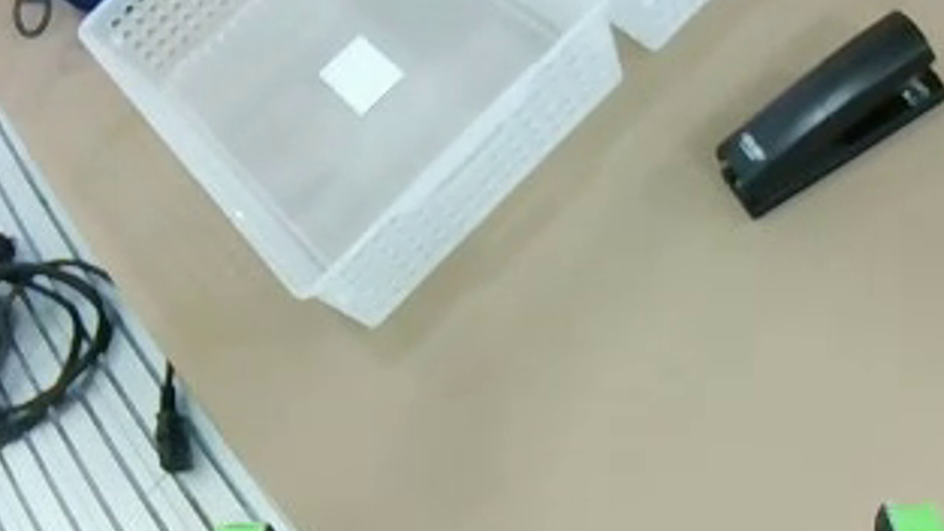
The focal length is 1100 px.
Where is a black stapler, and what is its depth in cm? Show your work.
Position in the image: (873, 85)
Edges: (727, 183), (931, 47)
Size in the image = sqrt((931 - 727)^2 + (183 - 47)^2) = 245 px
True size ≈ 11.6 cm
Depth = focal length * true size / size in the image = 1100 * 11.6 / 245 = 52.1 cm
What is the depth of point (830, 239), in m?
0.51
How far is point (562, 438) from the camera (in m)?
0.51
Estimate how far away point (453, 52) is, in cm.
63.5
